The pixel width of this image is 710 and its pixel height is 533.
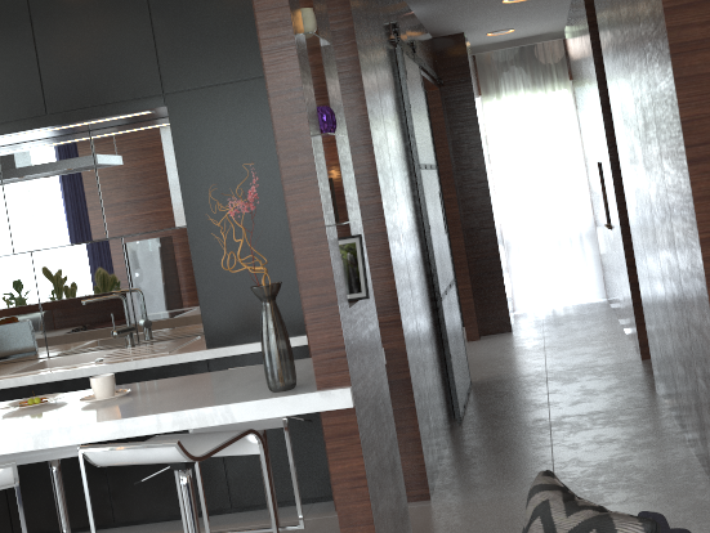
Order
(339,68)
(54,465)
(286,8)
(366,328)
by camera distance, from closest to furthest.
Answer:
(286,8) → (366,328) → (54,465) → (339,68)

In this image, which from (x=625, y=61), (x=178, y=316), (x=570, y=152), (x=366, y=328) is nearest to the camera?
(x=366, y=328)

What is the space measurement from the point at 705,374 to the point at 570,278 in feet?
22.0

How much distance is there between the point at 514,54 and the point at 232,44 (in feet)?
20.0

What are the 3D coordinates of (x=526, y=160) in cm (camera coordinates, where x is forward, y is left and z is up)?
(1066, -162, 100)

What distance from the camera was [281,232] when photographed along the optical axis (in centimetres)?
505

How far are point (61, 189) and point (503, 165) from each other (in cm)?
587

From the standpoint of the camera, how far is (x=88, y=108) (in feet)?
16.9

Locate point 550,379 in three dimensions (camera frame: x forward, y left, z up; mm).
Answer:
(7196, -1235, -708)

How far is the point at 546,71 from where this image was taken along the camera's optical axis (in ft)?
34.8

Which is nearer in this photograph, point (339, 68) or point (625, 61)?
point (339, 68)

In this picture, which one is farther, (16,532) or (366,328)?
(16,532)

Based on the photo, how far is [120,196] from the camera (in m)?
5.65

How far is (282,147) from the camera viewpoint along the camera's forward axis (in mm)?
3472

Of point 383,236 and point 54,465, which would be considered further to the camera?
point 383,236

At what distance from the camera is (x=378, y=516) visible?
361cm

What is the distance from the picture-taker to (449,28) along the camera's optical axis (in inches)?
358

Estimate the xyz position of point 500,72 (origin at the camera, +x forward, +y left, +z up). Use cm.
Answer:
(1069, -138, 184)

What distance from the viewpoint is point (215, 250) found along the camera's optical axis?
16.8 feet

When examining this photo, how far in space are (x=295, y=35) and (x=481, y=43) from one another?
7.21 m

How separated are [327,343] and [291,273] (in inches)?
62.3

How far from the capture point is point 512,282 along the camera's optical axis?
35.5 feet

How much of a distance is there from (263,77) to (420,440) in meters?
1.72
